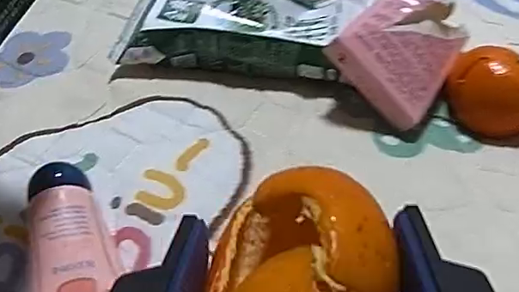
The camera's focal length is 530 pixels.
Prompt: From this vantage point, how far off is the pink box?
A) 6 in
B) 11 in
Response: B

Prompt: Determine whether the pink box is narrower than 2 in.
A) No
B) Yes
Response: A

